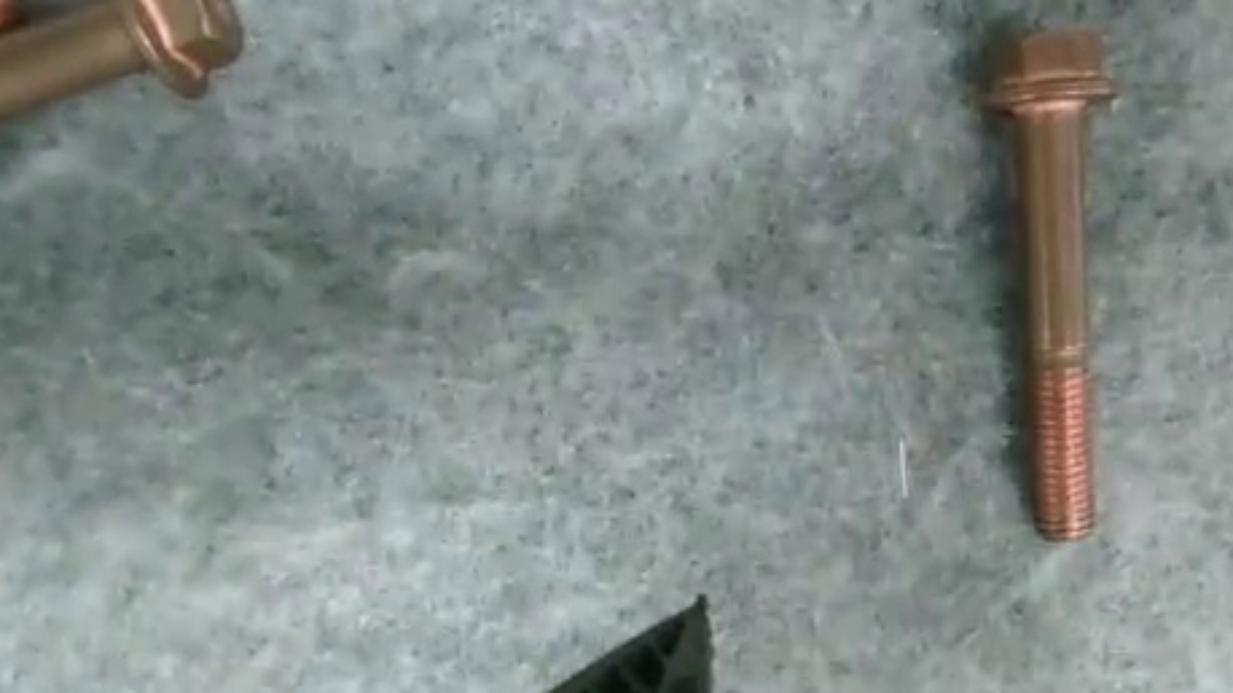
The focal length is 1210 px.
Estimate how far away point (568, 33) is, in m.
0.176
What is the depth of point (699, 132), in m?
0.179
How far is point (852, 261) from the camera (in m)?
0.184
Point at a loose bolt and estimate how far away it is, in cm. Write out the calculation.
Position in the image: (1057, 280)
Edges: (1048, 30), (1048, 538)
Apparent size = 538 - 30 = 508 px
True size ≈ 7.5 cm
Distance from the camera = focal length · true size / apparent size = 1210 · 7.5 / 508 = 17.9 cm
